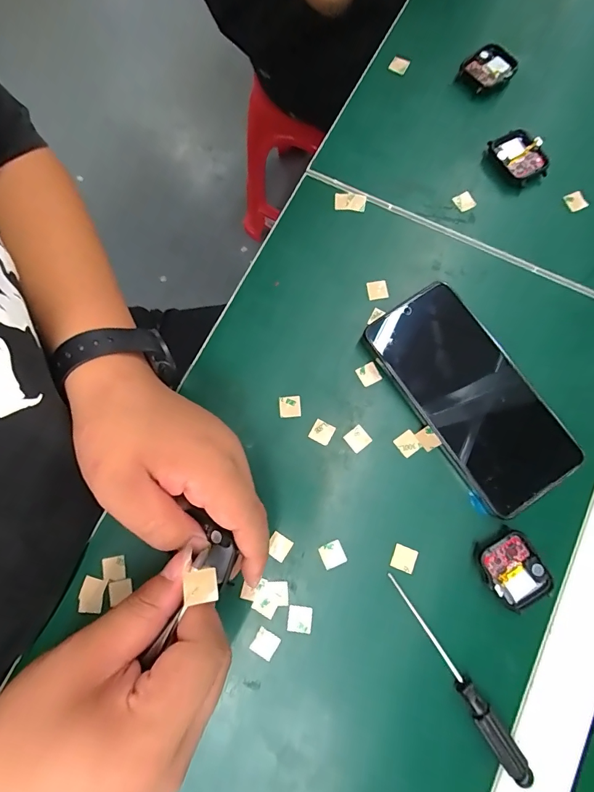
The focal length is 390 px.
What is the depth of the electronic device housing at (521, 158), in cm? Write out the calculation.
Edge pixels: (493, 164), (542, 140)
Actual size across the view ≈ 4.5 cm
Size in pixels = √((542 − 493)² + (164 − 140)²) = 55 px
Distance = focal length × actual size / size in pixels = 390 × 4.5 / 55 = 31.9 cm
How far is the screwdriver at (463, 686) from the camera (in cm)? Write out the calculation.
Edge pixels: (390, 572), (528, 788)
Actual size across the view ≈ 16.0 cm
Size in pixels = √((528 − 390)² + (788 − 572)²) = 256 px
Distance = focal length × actual size / size in pixels = 390 × 16.0 / 256 = 24.4 cm
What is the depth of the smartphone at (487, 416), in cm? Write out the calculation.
Edge pixels: (399, 305), (545, 493)
Actual size across the view ≈ 17.1 cm
Size in pixels = √((545 − 399)² + (493 − 305)²) = 238 px
Distance = focal length × actual size / size in pixels = 390 × 17.1 / 238 = 28.0 cm
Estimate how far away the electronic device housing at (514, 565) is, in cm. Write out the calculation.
Edge pixels: (492, 538), (533, 603)
Actual size across the view ≈ 5.0 cm
Size in pixels = √((533 − 492)² + (603 − 538)²) = 77 px
Distance = focal length × actual size / size in pixels = 390 × 5.0 / 77 = 25.3 cm
